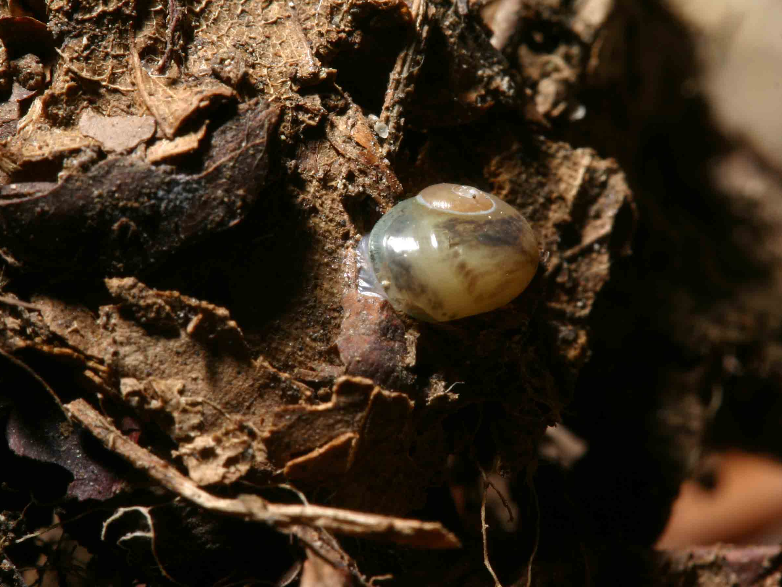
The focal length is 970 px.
> Camera-to-dried leaf fragment seen at (117, 130) range?
A) 1.5 inches B) 1.0 inches C) 2.2 inches
B)
> I need the length of the wood fragment seen at (259, 504).
A) 0.4 inches B) 0.9 inches
A)
